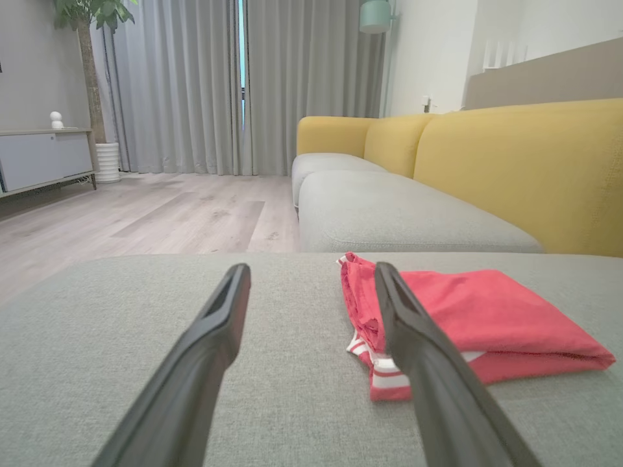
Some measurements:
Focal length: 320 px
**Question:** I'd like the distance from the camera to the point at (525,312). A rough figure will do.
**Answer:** approx. 28 centimeters

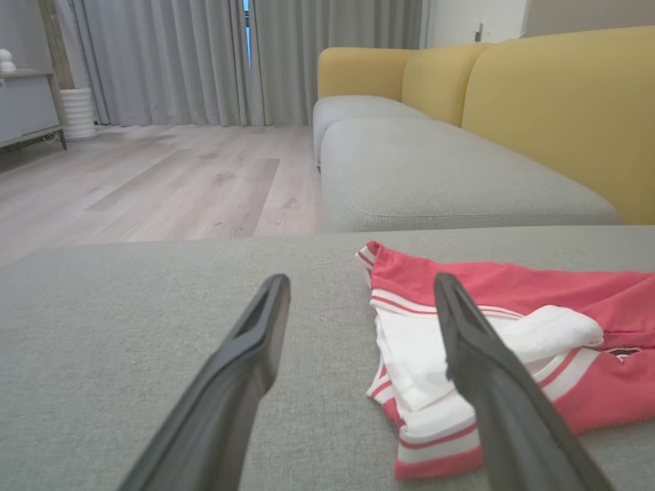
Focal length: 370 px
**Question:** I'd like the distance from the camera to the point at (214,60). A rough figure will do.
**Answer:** approx. 338 centimeters

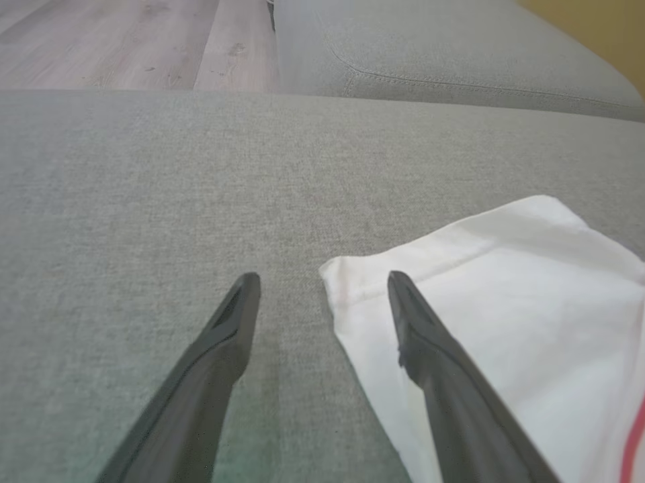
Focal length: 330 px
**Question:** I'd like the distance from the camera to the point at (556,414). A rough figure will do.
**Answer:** approx. 9 centimeters

